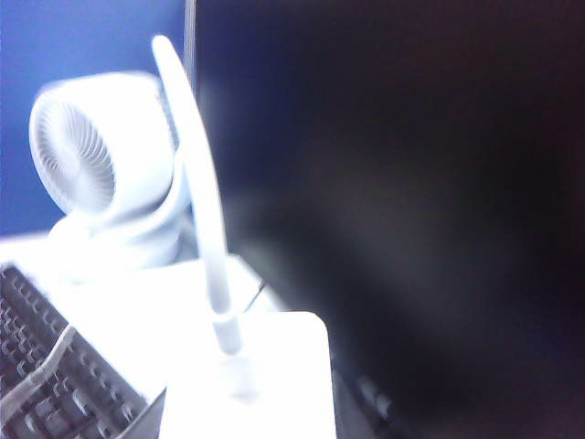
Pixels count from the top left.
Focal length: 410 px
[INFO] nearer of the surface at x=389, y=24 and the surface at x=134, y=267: surface at x=389, y=24
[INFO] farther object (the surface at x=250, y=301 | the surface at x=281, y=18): surface at x=250, y=301
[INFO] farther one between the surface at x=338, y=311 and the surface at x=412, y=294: surface at x=338, y=311
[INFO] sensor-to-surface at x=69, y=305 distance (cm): 53.7
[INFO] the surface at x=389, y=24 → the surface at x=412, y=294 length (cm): 15.2
